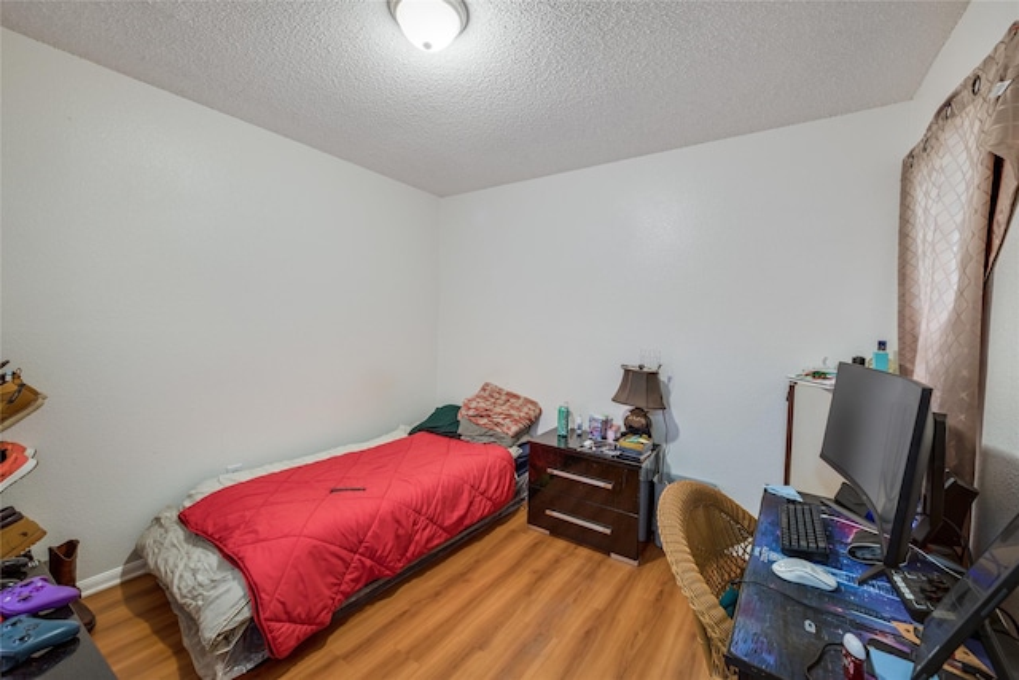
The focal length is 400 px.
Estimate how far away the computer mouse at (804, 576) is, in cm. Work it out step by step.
Opposite edges: (770, 566), (838, 582)
Physical size ≈ 17.9 cm
Size in the image = √((838 - 770)² + (582 - 566)²) = 70 px
Distance from the camera = focal length × physical size / size in the image = 400 × 17.9 / 70 = 102.3 cm
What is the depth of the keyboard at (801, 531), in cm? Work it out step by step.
Opposite edges: (806, 502), (806, 559)
Physical size ≈ 17.8 cm
Size in the image = 559 - 502 = 57 px
Distance from the camera = focal length × physical size / size in the image = 400 × 17.8 / 57 = 124.9 cm
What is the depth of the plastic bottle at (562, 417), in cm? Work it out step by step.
Opposite edges: (564, 402), (562, 437)
Physical size ≈ 25.0 cm
Size in the image = √((564 - 562)² + (437 - 402)²) = 35 px
Distance from the camera = focal length × physical size / size in the image = 400 × 25.0 / 35 = 285.7 cm
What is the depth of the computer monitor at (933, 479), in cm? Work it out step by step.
Opposite edges: (946, 414), (925, 546)
Physical size ≈ 35.7 cm
Size in the image = √((946 - 925)² + (546 - 414)²) = 134 px
Distance from the camera = focal length × physical size / size in the image = 400 × 35.7 / 134 = 106.6 cm
